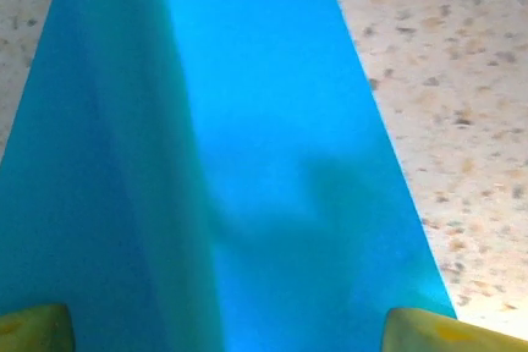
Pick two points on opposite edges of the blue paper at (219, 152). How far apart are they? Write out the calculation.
Real span: about 9.5 cm
Edges: (21, 102), (410, 201)
Span in the image = sqrt((410 - 21)^2 + (201 - 102)^2) = 401 px
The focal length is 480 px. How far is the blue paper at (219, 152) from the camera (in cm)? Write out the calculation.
Depth = focal length * real span / span in the image = 480 * 9.5 / 401 = 11.4 cm
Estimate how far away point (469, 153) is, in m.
0.11
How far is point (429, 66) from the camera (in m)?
0.11
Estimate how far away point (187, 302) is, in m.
0.11
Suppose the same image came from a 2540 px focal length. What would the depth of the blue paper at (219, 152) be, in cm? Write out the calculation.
Depth = focal length * real span / span in the image = 2540 * 9.5 / 401 = 60.2 cm
